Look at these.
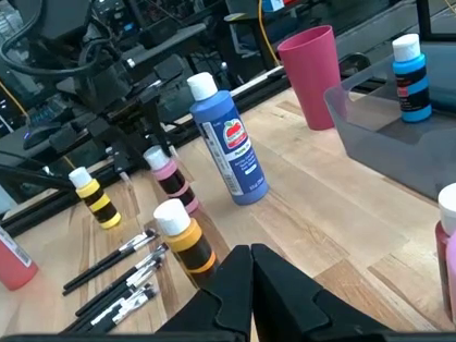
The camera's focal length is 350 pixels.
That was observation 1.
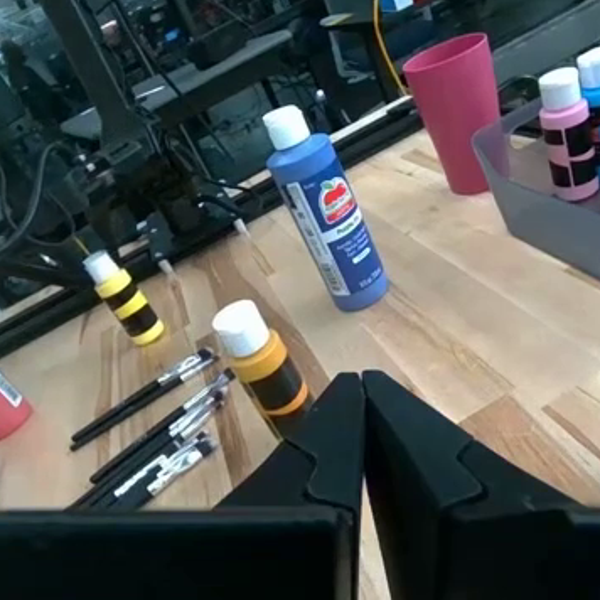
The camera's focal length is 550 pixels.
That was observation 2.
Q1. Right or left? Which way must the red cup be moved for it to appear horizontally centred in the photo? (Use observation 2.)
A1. left

